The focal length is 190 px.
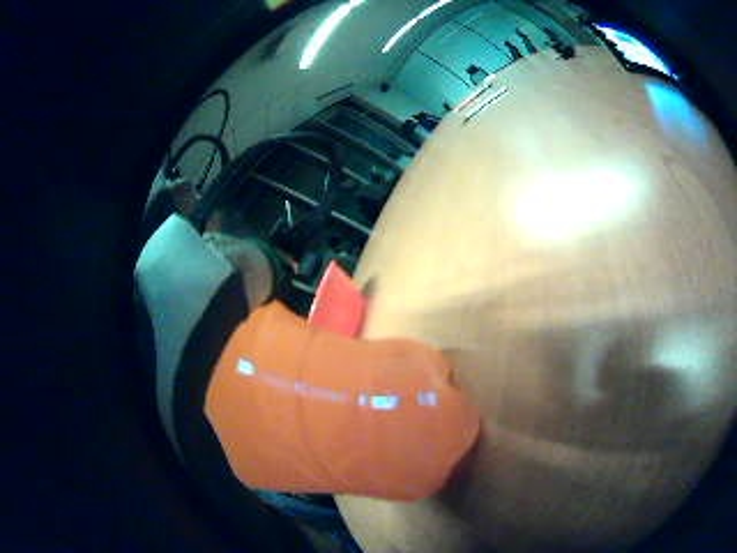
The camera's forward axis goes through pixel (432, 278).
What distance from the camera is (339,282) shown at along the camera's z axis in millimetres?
245

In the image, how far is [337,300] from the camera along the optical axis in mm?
234

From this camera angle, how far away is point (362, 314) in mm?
275

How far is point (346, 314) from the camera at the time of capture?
0.24 meters

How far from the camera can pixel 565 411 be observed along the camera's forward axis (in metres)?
0.04

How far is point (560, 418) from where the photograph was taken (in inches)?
1.69
